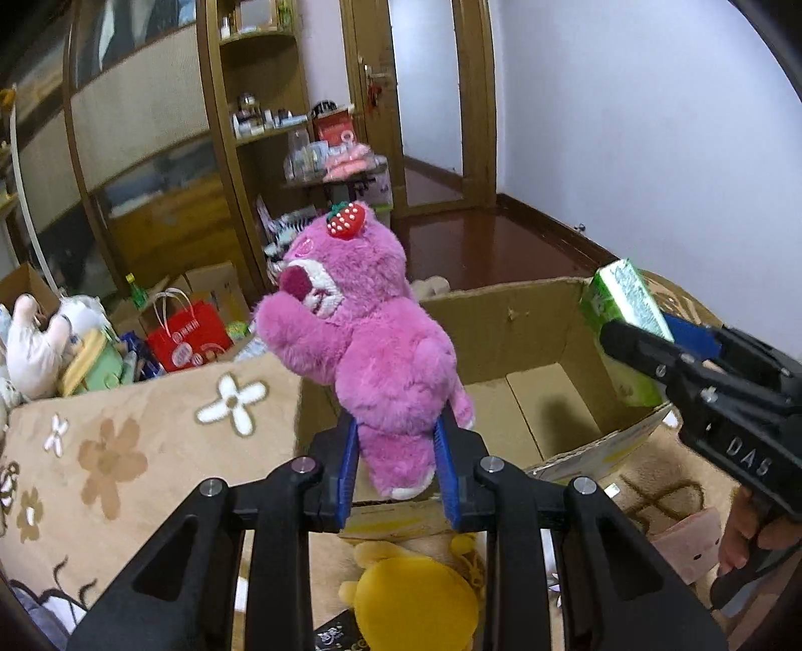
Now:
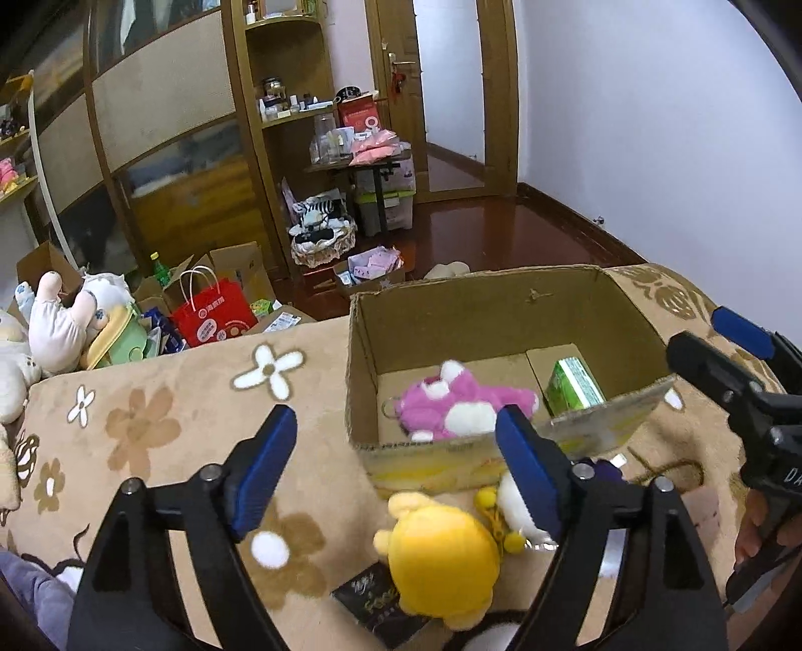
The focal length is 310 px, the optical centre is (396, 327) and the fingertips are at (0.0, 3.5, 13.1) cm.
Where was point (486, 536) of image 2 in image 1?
[463, 584]
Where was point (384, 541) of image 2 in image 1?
[349, 592]
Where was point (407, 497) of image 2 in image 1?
[374, 545]
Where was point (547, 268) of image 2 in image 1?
[526, 284]
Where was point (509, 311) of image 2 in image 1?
[486, 333]
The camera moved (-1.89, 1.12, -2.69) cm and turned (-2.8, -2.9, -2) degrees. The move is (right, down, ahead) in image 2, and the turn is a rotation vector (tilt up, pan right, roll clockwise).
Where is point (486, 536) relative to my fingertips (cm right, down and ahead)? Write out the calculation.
Same point in image 1: (463, 584)
Lens distortion: too large to triangulate
Estimated depth ≈ 17.3 cm
Right of the camera ≈ 6.3 cm
Down from the camera ≈ 14.6 cm
Offset = (right, down, depth) - fingertips = (6.3, 14.6, 17.3) - (0.0, 3.5, 13.1) = (6.3, 11.1, 4.2) cm
Would closing now pinch that exact spot? no
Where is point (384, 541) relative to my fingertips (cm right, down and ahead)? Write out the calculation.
Same point in image 1: (349, 592)
Lens distortion: too large to triangulate
Estimated depth ≈ 17.4 cm
Right of the camera ≈ -0.9 cm
Down from the camera ≈ 14.6 cm
Offset = (right, down, depth) - fingertips = (-0.9, 14.6, 17.4) - (0.0, 3.5, 13.1) = (-0.9, 11.1, 4.3) cm
Would closing now pinch that exact spot? no
